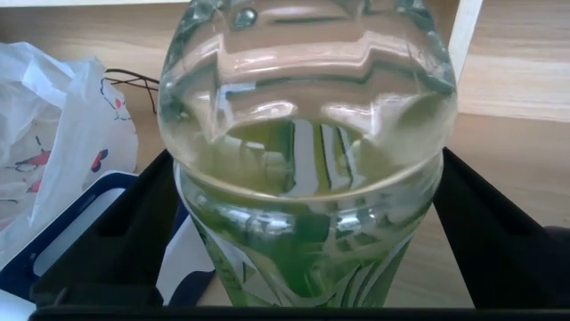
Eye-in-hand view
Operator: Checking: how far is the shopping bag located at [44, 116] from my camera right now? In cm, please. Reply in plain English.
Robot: The distance from the camera to the shopping bag located at [44, 116] is 36.4 centimetres.
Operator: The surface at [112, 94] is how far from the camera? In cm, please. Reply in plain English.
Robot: Measured from the camera, the surface at [112, 94] is 30.8 centimetres away.
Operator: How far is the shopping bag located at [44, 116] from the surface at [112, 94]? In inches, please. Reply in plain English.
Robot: The actual distance between the shopping bag located at [44, 116] and the surface at [112, 94] is close to 5.2 inches.
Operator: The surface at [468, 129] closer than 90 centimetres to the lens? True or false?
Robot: True
